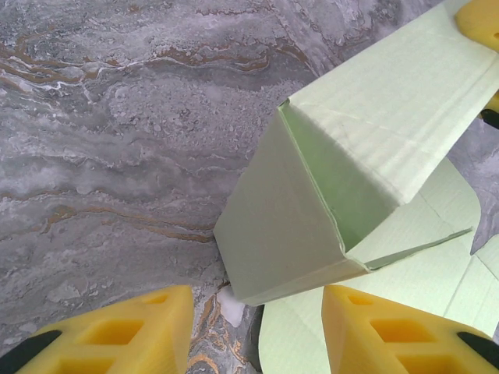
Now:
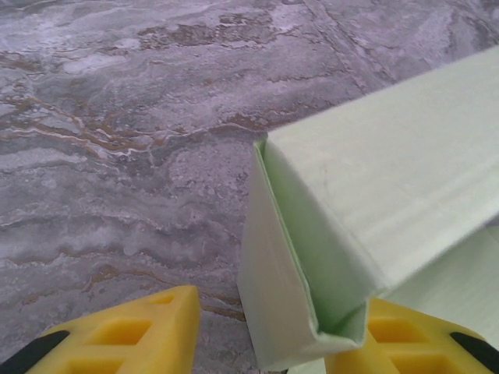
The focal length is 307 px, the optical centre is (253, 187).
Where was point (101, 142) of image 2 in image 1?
[21, 72]
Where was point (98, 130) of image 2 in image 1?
[13, 58]
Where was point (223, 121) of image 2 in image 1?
[158, 54]
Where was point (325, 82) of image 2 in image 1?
[253, 19]
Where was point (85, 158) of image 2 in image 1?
[4, 91]
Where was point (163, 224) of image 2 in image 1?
[114, 162]
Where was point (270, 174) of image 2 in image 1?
moved
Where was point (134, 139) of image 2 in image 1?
[62, 71]
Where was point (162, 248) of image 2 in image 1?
[117, 185]
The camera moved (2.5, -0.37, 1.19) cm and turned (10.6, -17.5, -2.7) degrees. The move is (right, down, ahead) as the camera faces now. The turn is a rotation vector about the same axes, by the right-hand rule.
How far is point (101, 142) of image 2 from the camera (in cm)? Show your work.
In image 1: (21, 72)
Lens distortion: small
Without the rotation = (21, 72) rotated by (-10.6, 17.5, 2.7) degrees = (154, 139)
Parallax in x = 154 - 101 = 53 px
Pixels from centre = 154 - 253 = -99 px
Depth = (focal length × move right - pixels from centre × move ahead) / parallax = (307 × 2.5 - (-99) × 1.19) / 53 = (767.5 - (-117.81)) / 53 = 885.31 / 53 = 16.7 cm
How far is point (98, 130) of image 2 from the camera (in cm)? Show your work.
In image 1: (13, 58)
Lens distortion: small
Without the rotation = (13, 58) rotated by (-10.6, 17.5, 2.7) degrees = (150, 128)
Parallax in x = 150 - 98 = 52 px
Pixels from centre = 150 - 253 = -103 px
Depth = (focal length × move right - pixels from centre × move ahead) / parallax = (307 × 2.5 - (-103) × 1.19) / 52 = (767.5 - (-122.57)) / 52 = 890.07 / 52 = 17.1 cm
